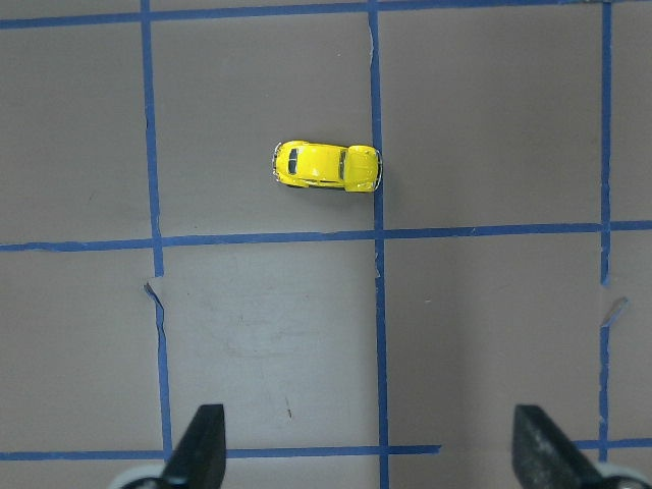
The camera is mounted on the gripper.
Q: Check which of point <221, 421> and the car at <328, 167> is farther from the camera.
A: car at <328, 167>
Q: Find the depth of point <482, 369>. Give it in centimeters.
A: 51.4
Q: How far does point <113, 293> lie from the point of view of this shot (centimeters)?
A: 51.5
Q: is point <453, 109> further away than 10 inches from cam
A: yes
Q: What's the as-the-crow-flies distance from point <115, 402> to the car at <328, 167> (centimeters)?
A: 35.1
